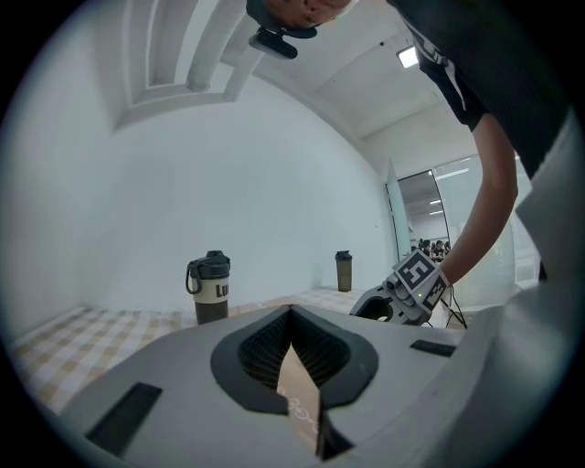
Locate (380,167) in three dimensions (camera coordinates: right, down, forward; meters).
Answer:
(1.694, -1.280, 2.263)

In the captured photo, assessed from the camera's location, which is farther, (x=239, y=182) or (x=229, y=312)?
(x=239, y=182)

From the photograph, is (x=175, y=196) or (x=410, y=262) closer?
(x=410, y=262)

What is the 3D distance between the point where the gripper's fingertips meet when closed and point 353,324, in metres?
0.050

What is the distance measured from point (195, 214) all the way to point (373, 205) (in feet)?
6.315

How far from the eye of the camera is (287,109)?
3.086 ft

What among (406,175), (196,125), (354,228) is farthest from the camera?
(406,175)

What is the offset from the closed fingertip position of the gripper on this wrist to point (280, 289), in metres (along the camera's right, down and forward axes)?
(-0.072, 0.220, 0.536)

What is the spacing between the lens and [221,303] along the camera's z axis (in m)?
0.260

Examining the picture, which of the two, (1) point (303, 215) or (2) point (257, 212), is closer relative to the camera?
(2) point (257, 212)

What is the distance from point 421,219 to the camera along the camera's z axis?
7.976 ft

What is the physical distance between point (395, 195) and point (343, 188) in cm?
155.7

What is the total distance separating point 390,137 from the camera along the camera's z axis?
204.3 cm

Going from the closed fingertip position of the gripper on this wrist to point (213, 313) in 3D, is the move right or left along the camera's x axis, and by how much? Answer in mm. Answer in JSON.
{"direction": "left", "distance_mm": 175}

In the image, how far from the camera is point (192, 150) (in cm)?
47.5

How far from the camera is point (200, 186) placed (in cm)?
49.1

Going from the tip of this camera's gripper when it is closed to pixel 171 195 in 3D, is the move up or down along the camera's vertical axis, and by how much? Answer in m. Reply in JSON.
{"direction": "up", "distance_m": 0.201}

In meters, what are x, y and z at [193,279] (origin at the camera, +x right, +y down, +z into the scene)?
(-0.208, 0.095, 0.243)

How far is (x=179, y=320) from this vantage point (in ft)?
1.018

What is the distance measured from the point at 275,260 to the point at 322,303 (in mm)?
289

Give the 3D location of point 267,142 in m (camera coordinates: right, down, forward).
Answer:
(-0.159, -0.561, 0.746)

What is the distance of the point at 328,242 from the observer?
0.938m

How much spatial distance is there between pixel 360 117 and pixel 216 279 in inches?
123.20

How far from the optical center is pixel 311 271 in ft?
2.604

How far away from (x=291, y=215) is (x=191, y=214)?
1.610 ft

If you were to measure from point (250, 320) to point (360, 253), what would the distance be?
1.329 metres

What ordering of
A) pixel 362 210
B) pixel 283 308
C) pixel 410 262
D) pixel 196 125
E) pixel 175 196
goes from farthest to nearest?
1. pixel 362 210
2. pixel 196 125
3. pixel 175 196
4. pixel 410 262
5. pixel 283 308
